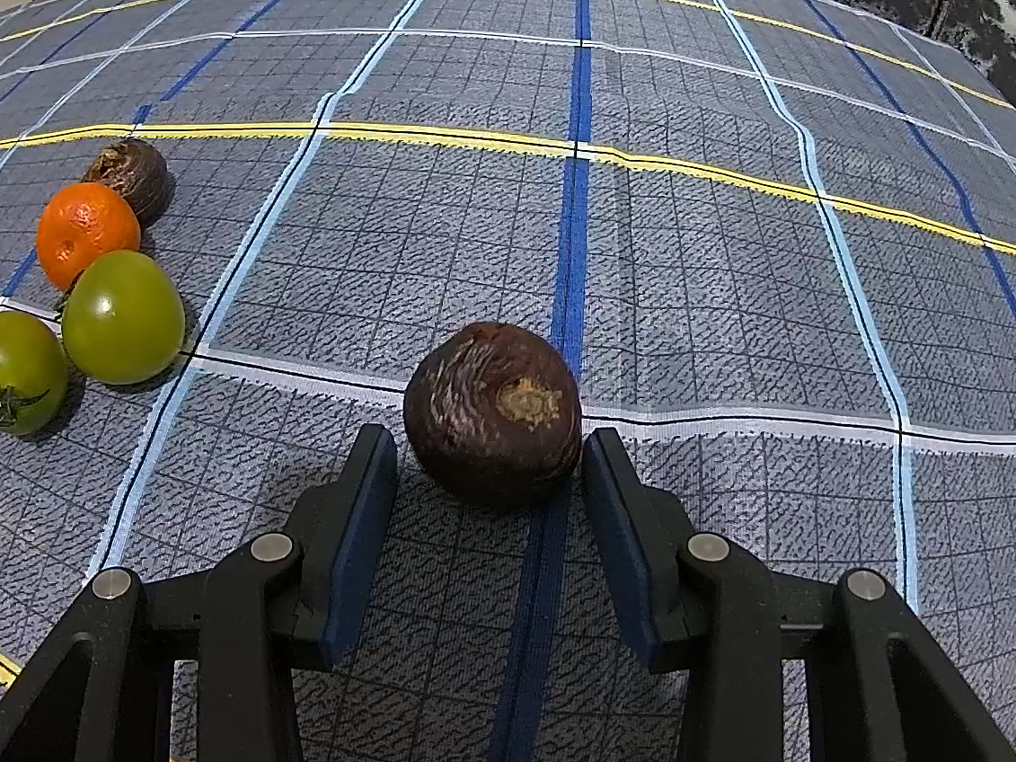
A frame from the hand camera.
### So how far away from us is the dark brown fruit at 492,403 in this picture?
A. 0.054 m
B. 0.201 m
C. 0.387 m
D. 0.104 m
D.

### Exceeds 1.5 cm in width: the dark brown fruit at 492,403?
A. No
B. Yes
B.

